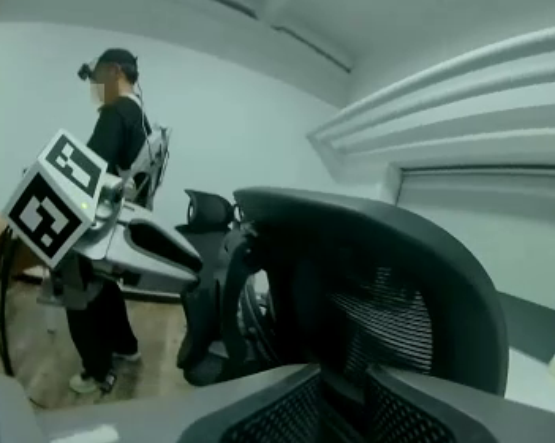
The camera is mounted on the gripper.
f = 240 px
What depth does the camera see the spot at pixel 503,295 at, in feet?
2.4 ft.
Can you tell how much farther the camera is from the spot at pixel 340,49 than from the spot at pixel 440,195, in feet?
3.3 ft.
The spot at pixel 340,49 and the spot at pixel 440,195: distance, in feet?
7.1 ft.
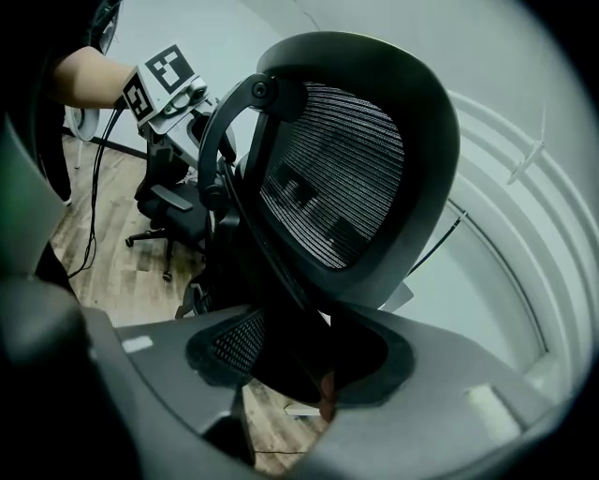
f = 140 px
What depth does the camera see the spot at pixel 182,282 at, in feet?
2.7 ft.
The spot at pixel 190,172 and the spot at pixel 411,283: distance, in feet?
6.6 ft.
